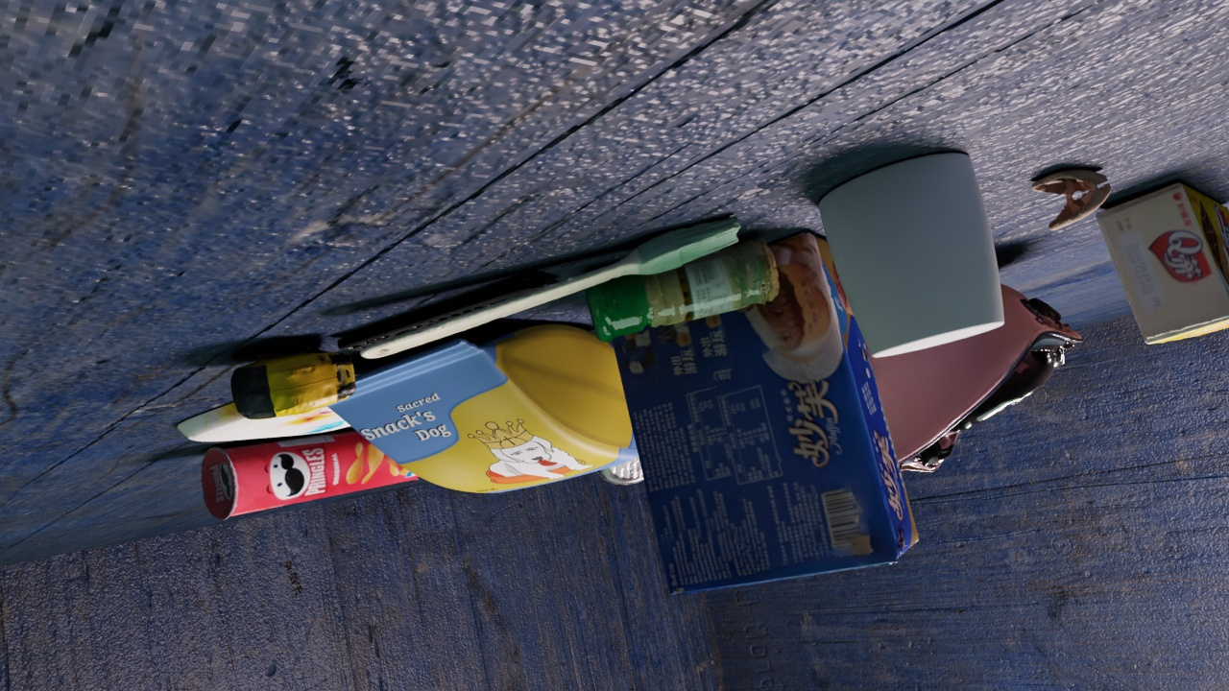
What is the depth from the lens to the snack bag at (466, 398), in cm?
65.9
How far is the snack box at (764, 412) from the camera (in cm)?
58.3
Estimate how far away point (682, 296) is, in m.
0.498
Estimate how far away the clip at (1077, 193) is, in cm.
54.5
